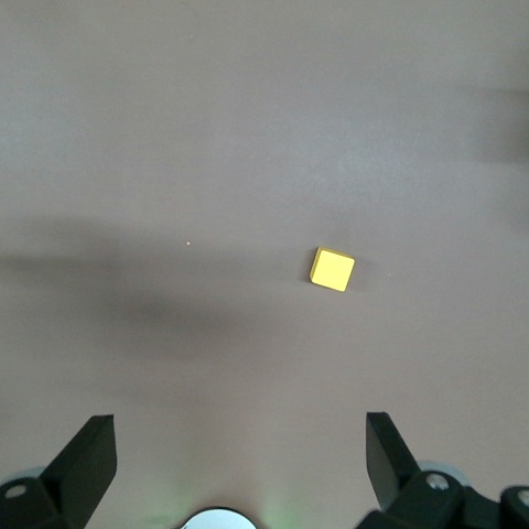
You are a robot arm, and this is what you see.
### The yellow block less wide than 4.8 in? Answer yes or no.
yes

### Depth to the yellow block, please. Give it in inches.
23.9

